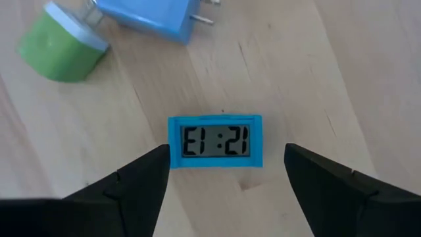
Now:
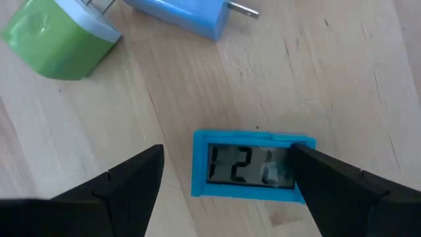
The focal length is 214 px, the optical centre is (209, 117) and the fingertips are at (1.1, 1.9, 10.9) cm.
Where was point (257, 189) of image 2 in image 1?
[222, 159]
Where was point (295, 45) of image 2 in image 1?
[246, 44]
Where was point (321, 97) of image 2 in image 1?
[270, 83]
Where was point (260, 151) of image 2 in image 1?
[223, 128]
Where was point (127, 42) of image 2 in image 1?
[115, 50]
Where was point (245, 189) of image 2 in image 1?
[213, 160]
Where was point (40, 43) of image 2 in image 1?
[46, 54]
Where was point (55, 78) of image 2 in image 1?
[59, 81]
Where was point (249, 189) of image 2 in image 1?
[216, 160]
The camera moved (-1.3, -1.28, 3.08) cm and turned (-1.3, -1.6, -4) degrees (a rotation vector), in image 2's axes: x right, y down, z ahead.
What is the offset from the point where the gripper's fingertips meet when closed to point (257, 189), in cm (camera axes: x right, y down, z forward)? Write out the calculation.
Same point in image 1: (222, 159)
Lens distortion: small
Without the rotation = (222, 159) rotated by (1.3, 1.6, 4) degrees = (225, 155)
Disparity in y = 155 - 189 = -34 px
Pixels from centre = 155 - 117 = 38 px
Depth = (focal length · move down - pixels from centre · move ahead) / disparity = (214 · (-1.28) - 38 · 3.08) / (-34) = (-273.92 - 117.04) / (-34) = -390.96 / (-34) = 11.5 cm
Right of the camera = (x - centre x) · depth / focal length = (257 - 209) · 11.5 / 214 = 2.6 cm
Down from the camera = (y - centre y) · depth / focal length = (189 - 117) · 11.5 / 214 = 3.9 cm
From the fingertips = (right, down, depth) - fingertips = (2.6, 3.9, 11.5) - (1.1, 1.9, 10.9) = (1.5, 2.0, 0.6) cm
If I closed now, would that point be between the fingertips? no
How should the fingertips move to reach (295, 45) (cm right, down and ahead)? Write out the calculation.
Same point in image 1: (246, 44)
Lens distortion: small
Without the rotation = (246, 44) rotated by (1.3, 1.6, 4) degrees = (258, 41)
Disparity in x = 258 - 295 = -37 px
Pixels from centre = 258 - 209 = 49 px
Depth = (focal length · move right - pixels from centre · move ahead) / disparity = (214 · (-1.3) - 49 · 3.08) / (-37) = (-278.2 - 150.92) / (-37) = -429.12 / (-37) = 11.6 cm
Right of the camera = (x - centre x) · depth / focal length = (295 - 209) · 11.6 / 214 = 4.7 cm
Down from the camera = (y - centre y) · depth / focal length = (45 - 117) · 11.6 / 214 = -3.9 cm
From the fingertips = (right, down, depth) - fingertips = (4.7, -3.9, 11.6) - (1.1, 1.9, 10.9) = (3.6, -5.8, 0.7) cm
If I closed now, would that point be between the fingertips? no
